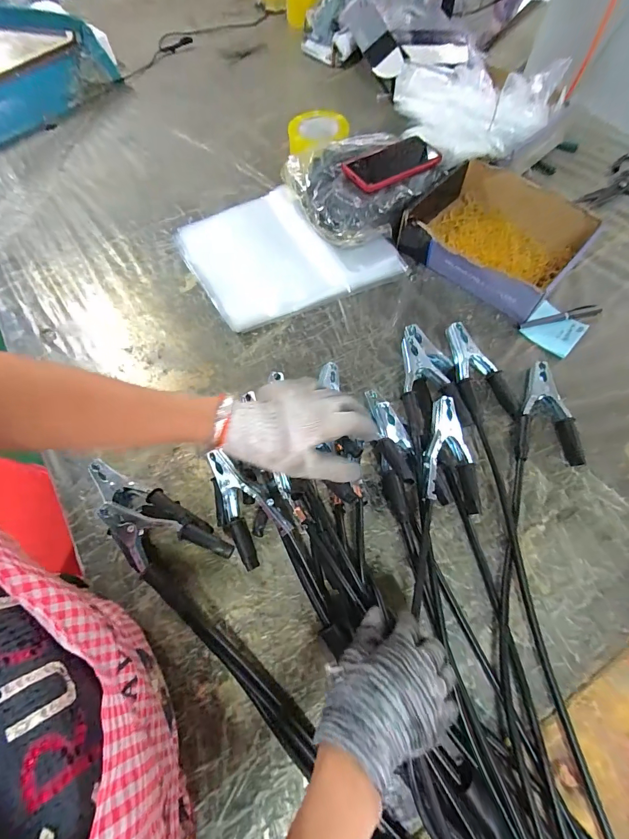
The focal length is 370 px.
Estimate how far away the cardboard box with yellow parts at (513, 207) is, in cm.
61.5
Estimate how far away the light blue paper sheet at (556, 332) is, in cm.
56.3
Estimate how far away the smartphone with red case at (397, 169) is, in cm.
63.6
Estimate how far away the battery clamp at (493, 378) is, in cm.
51.8
